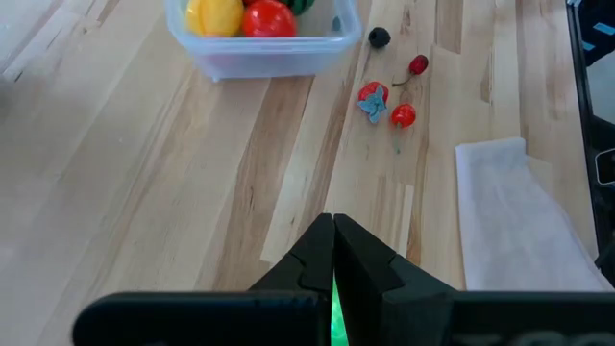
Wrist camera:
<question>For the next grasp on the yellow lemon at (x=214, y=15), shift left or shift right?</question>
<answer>left</answer>
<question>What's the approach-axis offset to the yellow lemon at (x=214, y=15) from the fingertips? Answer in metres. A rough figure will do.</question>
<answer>0.24</answer>
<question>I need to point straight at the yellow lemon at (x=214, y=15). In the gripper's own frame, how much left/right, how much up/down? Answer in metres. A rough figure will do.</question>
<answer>left 0.10; up 0.10</answer>
